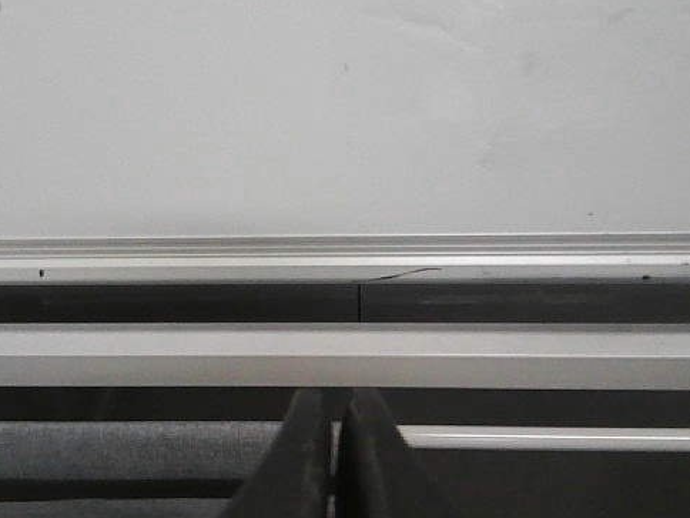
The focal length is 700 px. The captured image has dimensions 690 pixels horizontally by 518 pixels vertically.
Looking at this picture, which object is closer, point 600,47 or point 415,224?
point 600,47

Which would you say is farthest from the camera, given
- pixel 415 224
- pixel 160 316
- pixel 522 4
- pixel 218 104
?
pixel 160 316

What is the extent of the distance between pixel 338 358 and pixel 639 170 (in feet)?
0.438

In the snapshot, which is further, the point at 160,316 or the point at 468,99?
the point at 160,316

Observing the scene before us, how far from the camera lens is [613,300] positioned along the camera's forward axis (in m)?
0.274

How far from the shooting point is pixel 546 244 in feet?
0.836

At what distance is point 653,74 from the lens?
0.215 metres

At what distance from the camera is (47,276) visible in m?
0.267

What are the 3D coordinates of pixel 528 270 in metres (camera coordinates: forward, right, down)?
(0.259, 0.067, 0.004)

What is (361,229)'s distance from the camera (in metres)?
0.254

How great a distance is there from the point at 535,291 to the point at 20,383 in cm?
21.6

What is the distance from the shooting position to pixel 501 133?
22.9 centimetres

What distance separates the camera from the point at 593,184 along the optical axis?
0.239 m

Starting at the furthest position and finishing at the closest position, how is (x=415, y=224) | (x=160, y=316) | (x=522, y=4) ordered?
(x=160, y=316)
(x=415, y=224)
(x=522, y=4)

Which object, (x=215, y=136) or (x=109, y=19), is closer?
(x=109, y=19)

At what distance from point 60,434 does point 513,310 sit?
21.2 cm

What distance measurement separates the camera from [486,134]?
0.229 meters

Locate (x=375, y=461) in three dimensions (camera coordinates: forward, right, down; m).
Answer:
(0.089, 0.004, 0.025)

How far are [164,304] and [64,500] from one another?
13.5 cm

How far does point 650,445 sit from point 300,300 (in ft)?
0.569

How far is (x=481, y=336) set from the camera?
0.288 metres

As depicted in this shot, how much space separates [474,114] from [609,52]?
0.043 metres

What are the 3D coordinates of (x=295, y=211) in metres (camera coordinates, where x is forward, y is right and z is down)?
(0.250, -0.018, -0.017)
